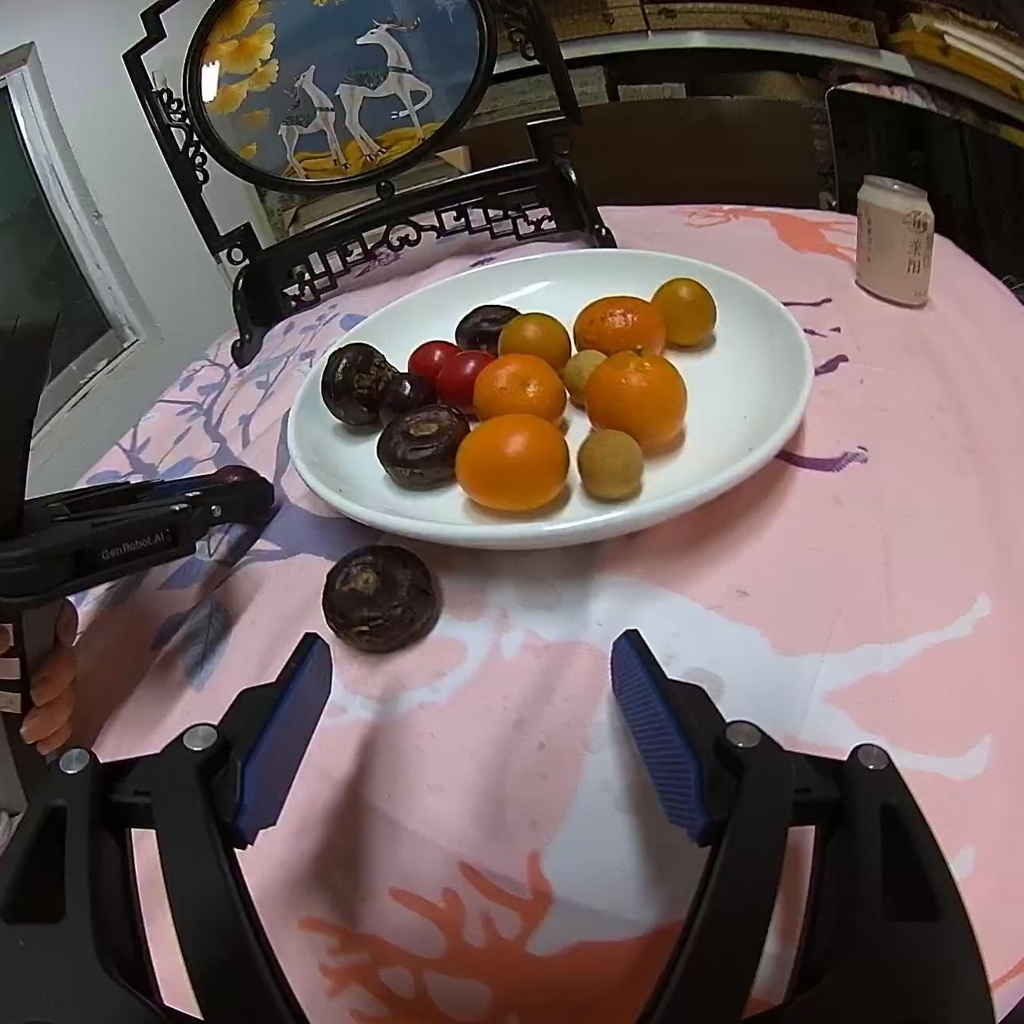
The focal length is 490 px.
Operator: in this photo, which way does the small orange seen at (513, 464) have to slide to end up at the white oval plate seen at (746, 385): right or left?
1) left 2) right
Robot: 2) right
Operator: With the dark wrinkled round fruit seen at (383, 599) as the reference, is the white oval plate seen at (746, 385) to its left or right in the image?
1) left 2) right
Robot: 2) right
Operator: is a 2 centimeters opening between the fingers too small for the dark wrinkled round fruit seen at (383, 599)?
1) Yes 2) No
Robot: 1) Yes
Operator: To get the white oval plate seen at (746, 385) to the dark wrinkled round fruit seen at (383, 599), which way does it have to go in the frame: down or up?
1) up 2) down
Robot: 2) down
